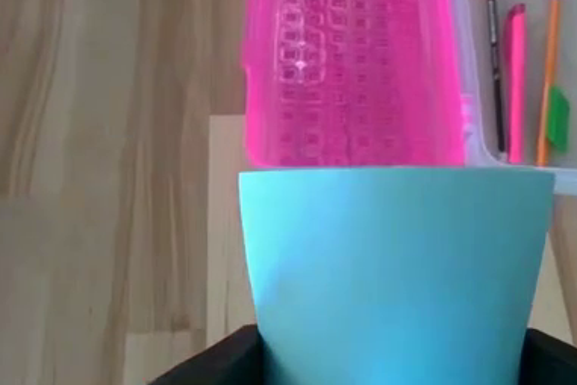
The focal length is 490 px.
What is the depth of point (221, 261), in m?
0.299
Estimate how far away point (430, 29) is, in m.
0.366
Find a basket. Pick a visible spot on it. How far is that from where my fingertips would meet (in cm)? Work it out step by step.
Where the fingertips would meet: at (400, 352), depth ~ 11.0 cm
Basket: at (344, 81), depth ~ 34.9 cm
Forward = object depth - fingertip depth = 34.9 - 11.0 = 23.9 cm
Right of the fingertips ~ -1.7 cm
Down from the fingertips ~ -15.1 cm
Total distance = sqrt(forward**2 + right**2 + down**2) = sqrt(23.9**2 + (-1.7)**2 + (-15.1)**2) = 28.3 cm
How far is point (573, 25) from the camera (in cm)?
39.7
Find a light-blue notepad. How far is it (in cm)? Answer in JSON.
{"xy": [388, 338], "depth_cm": 8.3}
